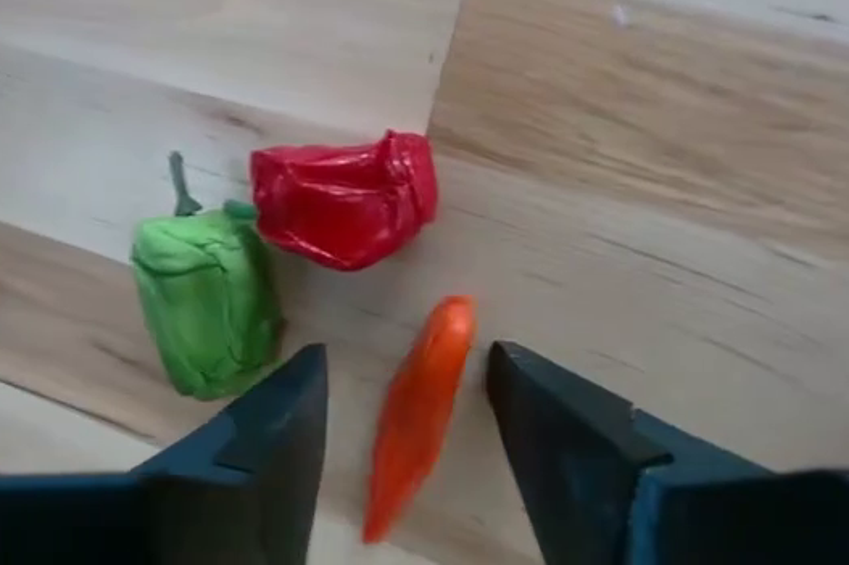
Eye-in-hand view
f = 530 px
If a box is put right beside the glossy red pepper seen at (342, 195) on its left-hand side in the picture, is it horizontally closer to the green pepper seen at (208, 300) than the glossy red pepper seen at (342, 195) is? Yes.
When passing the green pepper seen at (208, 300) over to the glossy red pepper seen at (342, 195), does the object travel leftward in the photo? No.
